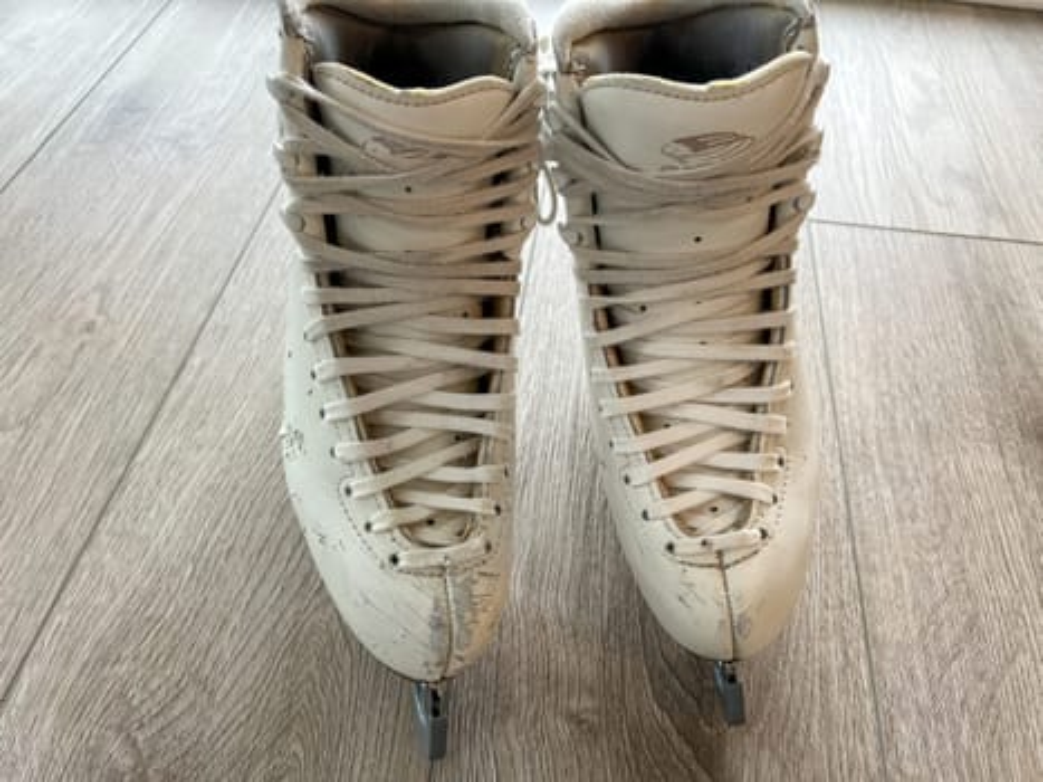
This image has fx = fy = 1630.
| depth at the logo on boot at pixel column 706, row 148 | 28.8in |
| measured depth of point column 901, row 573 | 32.7in |
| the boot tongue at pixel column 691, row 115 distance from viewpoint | 28.3in |
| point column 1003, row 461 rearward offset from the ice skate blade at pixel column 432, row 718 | 6.3in |
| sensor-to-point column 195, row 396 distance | 36.0in |
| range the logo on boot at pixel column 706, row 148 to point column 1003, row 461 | 11.3in |
